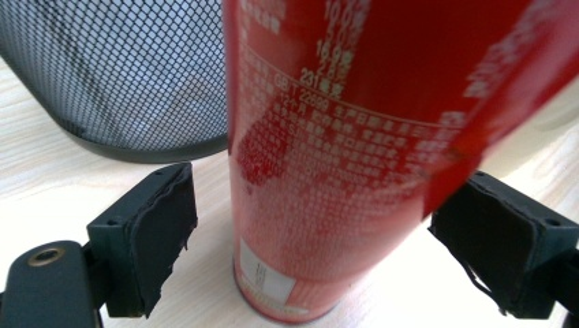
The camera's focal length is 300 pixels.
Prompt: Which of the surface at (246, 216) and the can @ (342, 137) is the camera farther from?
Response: the surface at (246, 216)

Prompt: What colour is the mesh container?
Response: The mesh container is dark grey or black.

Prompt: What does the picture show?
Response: A red cylindrical container with pale printed text stands on a light wood-look surface between two black gripper fingers, with a dark mesh container behind it.

